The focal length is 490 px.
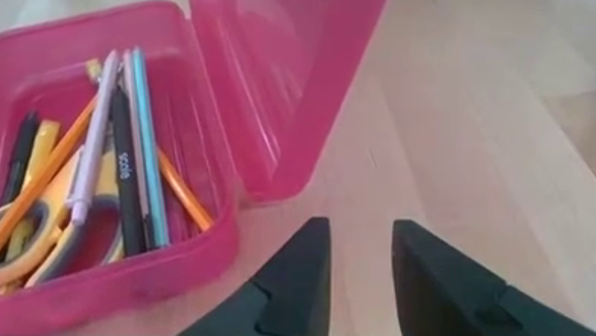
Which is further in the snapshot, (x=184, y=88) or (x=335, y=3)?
(x=184, y=88)

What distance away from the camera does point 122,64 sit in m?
0.329

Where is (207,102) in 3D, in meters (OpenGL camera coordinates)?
(-0.051, 0.037, -0.285)

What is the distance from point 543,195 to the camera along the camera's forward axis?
0.247 metres

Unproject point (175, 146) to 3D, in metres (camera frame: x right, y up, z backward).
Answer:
(-0.072, 0.012, -0.294)

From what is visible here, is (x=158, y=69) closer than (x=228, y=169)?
No

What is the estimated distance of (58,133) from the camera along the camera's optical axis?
0.301 meters

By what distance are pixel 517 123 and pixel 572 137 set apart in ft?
0.099

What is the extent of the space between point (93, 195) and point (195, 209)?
0.164 feet

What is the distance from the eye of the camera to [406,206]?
9.88 inches

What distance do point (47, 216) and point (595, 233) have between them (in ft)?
0.858

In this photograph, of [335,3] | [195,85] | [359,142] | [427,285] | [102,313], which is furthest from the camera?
[195,85]

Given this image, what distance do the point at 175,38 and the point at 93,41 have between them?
0.182ft

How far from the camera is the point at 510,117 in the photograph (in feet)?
0.950

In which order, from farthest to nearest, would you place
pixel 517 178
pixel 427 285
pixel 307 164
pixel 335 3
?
1. pixel 517 178
2. pixel 307 164
3. pixel 335 3
4. pixel 427 285

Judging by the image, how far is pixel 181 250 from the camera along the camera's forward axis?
0.199 metres

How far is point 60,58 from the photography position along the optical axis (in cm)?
34.4

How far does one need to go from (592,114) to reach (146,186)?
256mm

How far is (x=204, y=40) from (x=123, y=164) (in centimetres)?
9.8

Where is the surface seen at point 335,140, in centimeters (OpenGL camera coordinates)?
(2.2, 1.6, -29.0)

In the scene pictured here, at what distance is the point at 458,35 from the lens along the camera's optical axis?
0.355 meters

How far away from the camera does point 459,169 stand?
26.4 cm

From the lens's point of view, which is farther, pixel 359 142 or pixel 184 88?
pixel 184 88
